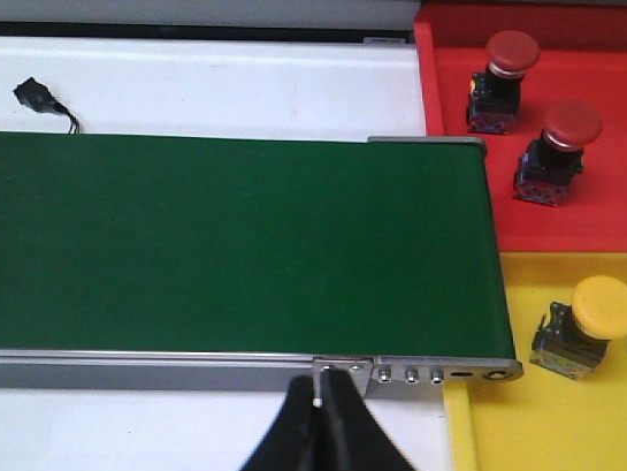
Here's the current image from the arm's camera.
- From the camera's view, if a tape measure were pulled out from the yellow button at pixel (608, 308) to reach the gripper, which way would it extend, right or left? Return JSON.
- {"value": "left"}
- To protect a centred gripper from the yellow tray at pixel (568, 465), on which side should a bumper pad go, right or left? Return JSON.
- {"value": "right"}
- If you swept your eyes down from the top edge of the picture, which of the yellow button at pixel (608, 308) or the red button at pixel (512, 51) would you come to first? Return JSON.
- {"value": "the red button"}
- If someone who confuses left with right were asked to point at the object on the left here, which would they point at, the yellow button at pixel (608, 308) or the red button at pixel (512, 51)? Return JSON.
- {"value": "the yellow button"}
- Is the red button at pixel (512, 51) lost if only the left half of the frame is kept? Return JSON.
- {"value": "yes"}
